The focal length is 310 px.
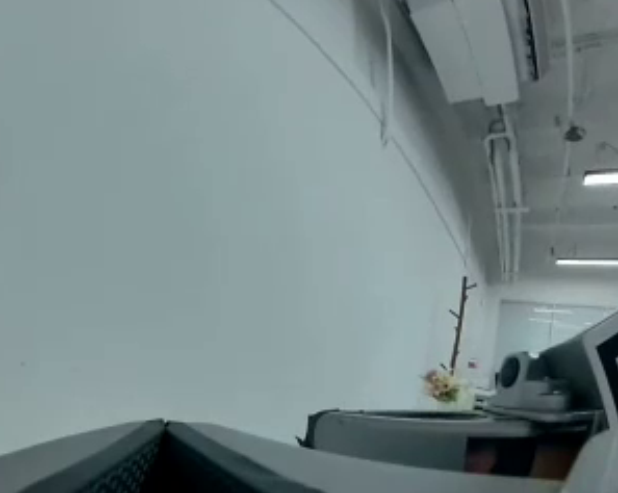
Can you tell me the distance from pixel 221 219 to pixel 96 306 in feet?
1.10

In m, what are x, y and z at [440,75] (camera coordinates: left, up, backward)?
(-0.914, 1.075, -2.054)

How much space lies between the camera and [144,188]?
1.706 ft

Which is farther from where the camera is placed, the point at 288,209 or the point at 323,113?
the point at 323,113

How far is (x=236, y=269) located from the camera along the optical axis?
717 mm

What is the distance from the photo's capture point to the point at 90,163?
429 millimetres

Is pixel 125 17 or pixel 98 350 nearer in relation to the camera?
pixel 98 350

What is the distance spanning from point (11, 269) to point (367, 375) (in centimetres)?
137.3

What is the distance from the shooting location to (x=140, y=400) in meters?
0.50

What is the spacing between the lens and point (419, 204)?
1957mm

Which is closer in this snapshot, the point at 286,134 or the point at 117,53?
the point at 117,53

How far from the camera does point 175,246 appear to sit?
57.6 cm

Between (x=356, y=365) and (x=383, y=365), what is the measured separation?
319mm

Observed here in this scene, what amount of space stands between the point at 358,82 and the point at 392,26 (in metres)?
0.89

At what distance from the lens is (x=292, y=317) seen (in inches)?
35.61

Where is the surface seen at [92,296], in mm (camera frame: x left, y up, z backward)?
(347, -84, -428)

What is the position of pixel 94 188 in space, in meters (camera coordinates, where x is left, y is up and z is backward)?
(0.346, 0.105, -0.436)

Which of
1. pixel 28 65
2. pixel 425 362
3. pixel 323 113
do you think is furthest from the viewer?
pixel 425 362

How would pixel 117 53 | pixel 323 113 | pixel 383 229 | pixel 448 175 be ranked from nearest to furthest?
pixel 117 53 → pixel 323 113 → pixel 383 229 → pixel 448 175

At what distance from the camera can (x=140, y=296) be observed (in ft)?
1.66

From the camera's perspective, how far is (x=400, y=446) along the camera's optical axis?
0.428 ft

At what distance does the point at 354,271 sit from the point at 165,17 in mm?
1004

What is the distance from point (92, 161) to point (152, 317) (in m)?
0.31
